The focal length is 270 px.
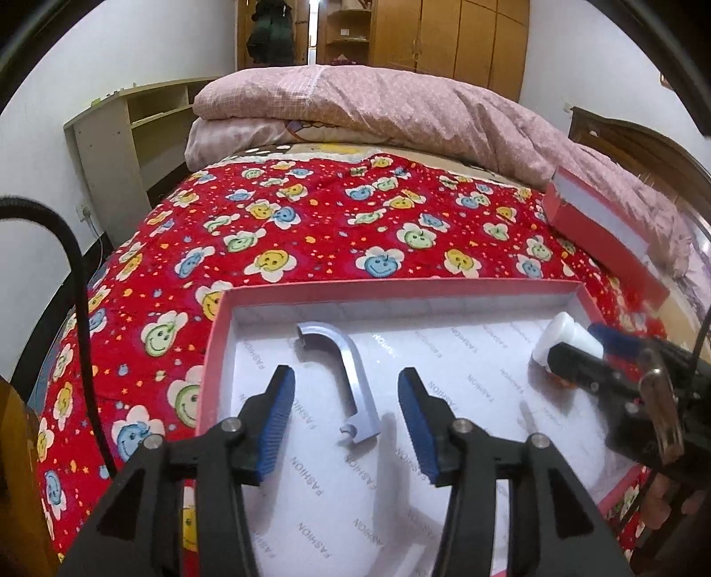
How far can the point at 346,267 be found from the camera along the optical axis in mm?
210

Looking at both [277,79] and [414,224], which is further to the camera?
[277,79]

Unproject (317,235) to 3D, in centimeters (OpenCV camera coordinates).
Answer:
(-2.4, -6.1, 24.0)

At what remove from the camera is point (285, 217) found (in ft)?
0.85

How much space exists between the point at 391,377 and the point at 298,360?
0.177ft

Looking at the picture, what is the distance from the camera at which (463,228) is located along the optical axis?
0.28 metres

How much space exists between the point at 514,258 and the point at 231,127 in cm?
63.8

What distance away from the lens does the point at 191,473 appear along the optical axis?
0.06 m

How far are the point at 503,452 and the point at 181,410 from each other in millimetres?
153

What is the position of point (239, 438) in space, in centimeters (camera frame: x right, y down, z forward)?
(-3.2, 4.2, 7.2)

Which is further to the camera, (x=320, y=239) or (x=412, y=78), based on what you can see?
(x=412, y=78)

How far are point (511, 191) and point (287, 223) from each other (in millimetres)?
419

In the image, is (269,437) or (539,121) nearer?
(269,437)

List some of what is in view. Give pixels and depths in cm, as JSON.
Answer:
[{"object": "red box", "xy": [213, 354], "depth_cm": 12.1}]

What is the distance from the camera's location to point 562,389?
14.5cm

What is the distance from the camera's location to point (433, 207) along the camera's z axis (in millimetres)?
308

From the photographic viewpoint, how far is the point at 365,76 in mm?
518

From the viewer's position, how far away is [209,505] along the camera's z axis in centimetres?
4.5
